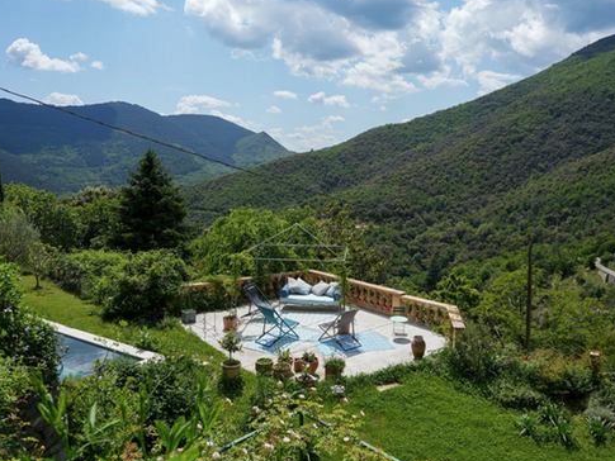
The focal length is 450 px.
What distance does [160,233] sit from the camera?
18.1m

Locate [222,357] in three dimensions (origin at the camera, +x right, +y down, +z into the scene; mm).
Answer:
(-1340, 2000, 7393)

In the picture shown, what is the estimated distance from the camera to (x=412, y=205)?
44243mm

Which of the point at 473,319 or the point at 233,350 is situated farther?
the point at 473,319

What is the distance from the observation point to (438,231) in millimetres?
40822

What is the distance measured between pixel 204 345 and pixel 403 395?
349cm

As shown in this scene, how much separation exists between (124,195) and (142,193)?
66 centimetres

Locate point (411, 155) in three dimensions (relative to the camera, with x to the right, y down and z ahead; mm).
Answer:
(13833, -10124, 58065)

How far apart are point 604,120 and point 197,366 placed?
58.2m

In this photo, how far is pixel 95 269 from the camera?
39.4ft

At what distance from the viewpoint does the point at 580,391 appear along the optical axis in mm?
6664

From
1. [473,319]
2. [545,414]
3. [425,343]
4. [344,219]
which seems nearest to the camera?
[545,414]

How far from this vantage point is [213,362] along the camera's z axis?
280 inches

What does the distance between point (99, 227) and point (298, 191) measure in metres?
26.5

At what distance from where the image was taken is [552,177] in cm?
4470

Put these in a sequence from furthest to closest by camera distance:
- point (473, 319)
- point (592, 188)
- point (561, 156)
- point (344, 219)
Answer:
point (561, 156)
point (592, 188)
point (344, 219)
point (473, 319)

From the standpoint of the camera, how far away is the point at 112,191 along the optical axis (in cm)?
2760

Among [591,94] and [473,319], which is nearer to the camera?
[473,319]

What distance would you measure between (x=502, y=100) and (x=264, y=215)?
6234cm

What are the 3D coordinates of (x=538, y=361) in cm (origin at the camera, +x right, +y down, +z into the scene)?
(357, 200, 696)

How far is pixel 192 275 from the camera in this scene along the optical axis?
10365 mm

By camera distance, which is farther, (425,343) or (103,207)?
(103,207)

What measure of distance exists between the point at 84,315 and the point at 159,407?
6.01 metres
